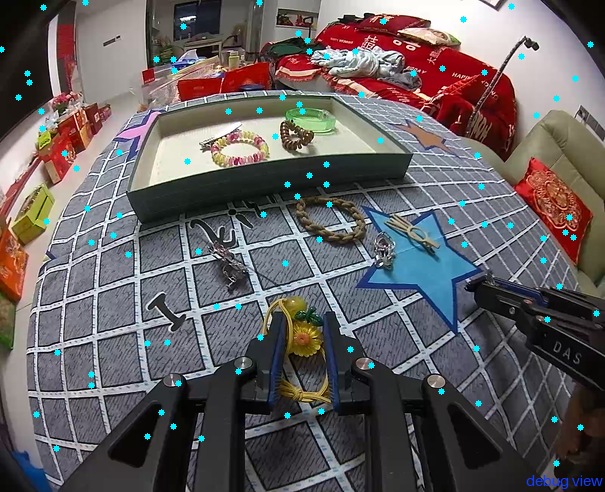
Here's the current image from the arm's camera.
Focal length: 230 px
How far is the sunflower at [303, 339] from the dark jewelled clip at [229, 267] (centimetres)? about 7.3 cm
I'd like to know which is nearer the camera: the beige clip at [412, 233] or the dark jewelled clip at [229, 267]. the dark jewelled clip
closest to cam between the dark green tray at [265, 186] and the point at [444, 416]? the point at [444, 416]
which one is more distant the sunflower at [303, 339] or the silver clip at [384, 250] the silver clip
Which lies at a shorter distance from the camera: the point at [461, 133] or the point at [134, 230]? the point at [134, 230]
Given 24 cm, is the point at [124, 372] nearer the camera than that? yes
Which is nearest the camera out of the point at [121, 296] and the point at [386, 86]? the point at [121, 296]
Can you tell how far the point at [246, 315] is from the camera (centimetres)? about 13.7 cm
